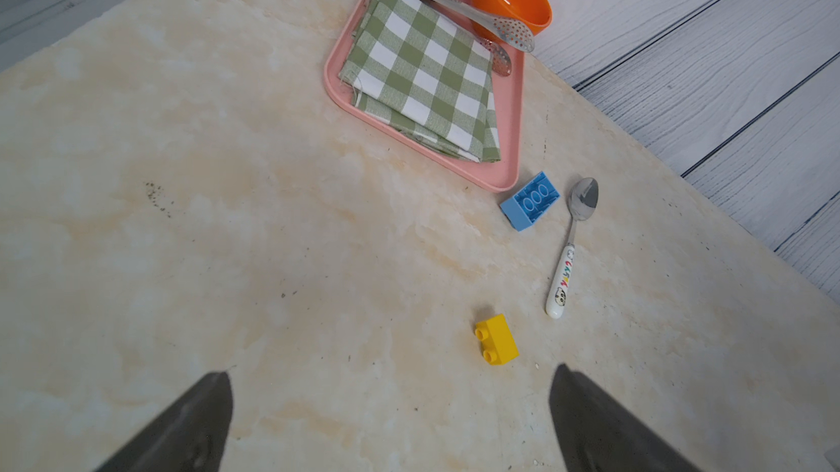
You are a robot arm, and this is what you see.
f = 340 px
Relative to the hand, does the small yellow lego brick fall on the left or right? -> right
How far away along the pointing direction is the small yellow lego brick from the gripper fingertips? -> 0.131 m
